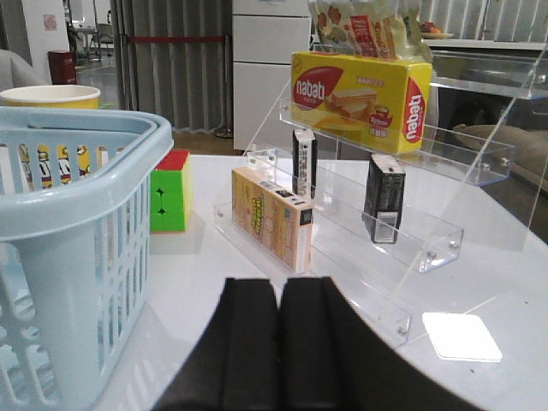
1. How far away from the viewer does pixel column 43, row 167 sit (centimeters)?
41.7cm.
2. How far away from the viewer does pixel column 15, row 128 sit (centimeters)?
40.9cm.
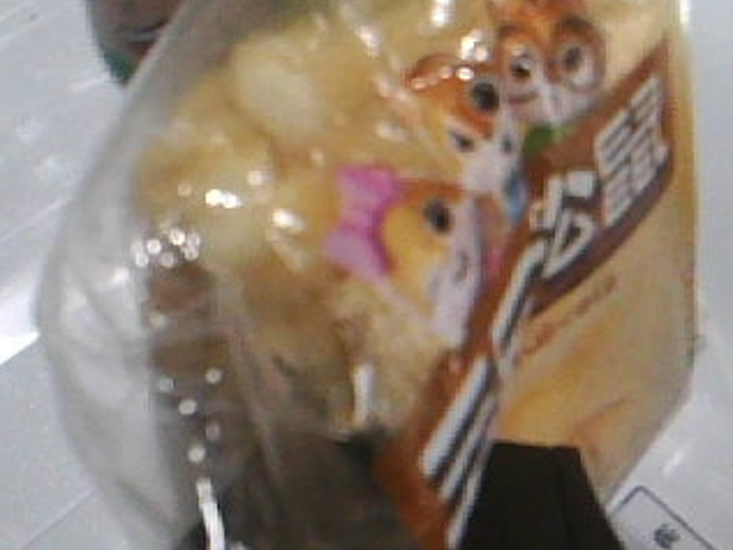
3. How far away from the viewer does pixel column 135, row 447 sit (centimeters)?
9.6cm.
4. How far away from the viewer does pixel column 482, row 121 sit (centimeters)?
11.2cm.
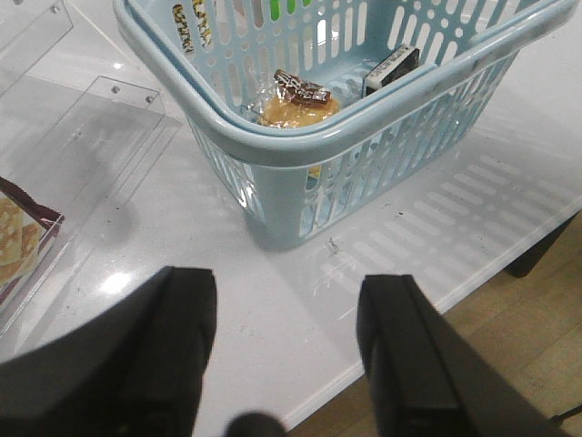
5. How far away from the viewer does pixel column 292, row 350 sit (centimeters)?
36.4cm.
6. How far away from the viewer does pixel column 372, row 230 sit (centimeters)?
42.5cm.
